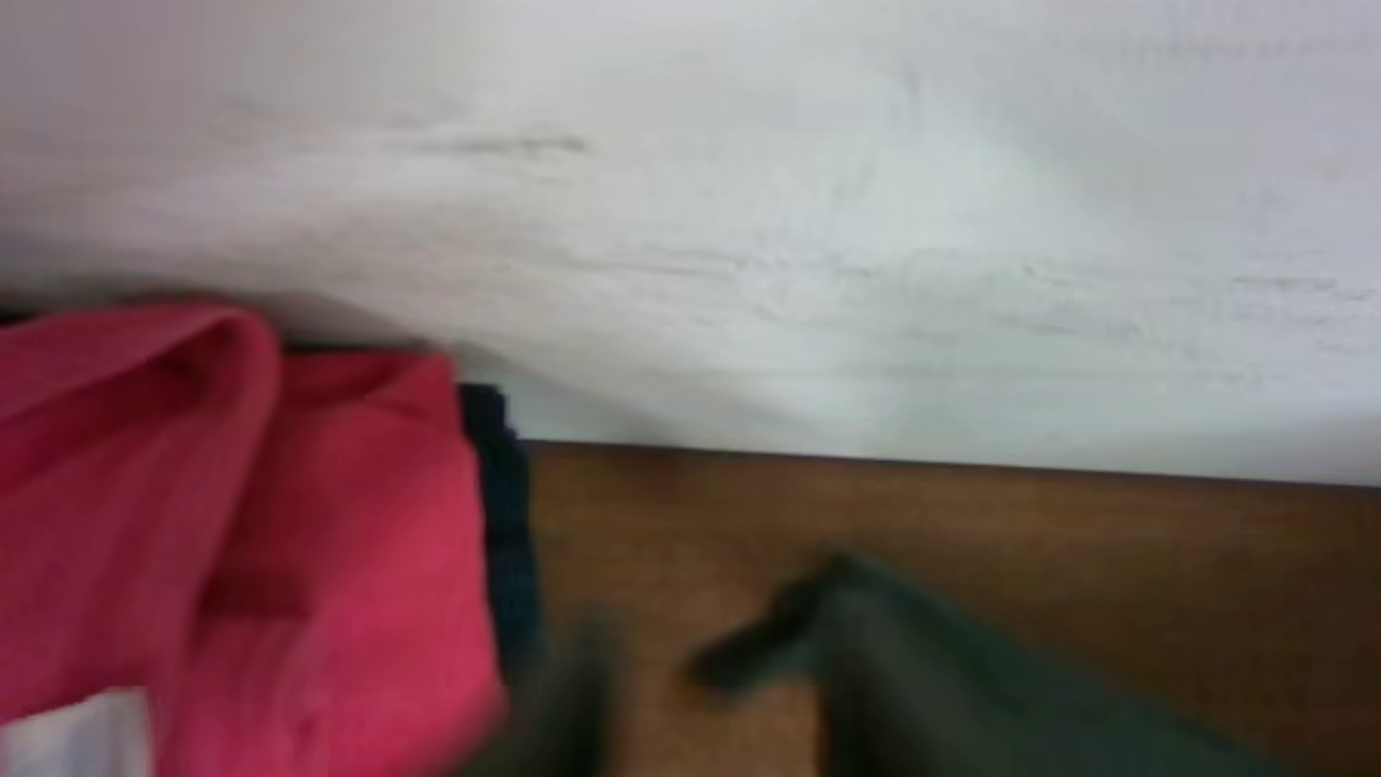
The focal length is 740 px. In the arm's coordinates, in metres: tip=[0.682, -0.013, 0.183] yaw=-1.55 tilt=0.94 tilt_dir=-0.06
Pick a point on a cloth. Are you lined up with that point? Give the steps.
Cloth: at (240, 513)
Where the gripper would land, going straight down: (670, 704)
Error right in the image ≈ -0.102 m
Error up in the image ≈ 0.032 m
Image right, in the arm's axes = (cos(yaw), sin(yaw)) = (cos(-1.55), sin(-1.55)) = (0.021, -1.000)
Image up, in the arm's axes = (-sin(yaw), cos(yaw)) = (1.000, 0.021)
Move = error right × image right + error up × image up = -0.102 × (0.021, -1.000) + 0.032 × (1.000, 0.021) = (0.030, 0.103) m
Target = tip + move = (0.682, -0.013) + (0.030, 0.103) = (0.712, 0.090) m
Length of the move = √(0.030² + 0.103²) = 0.107 m
Lined up (within 0.02 m)? 0.107 ≥ 0.02, so no
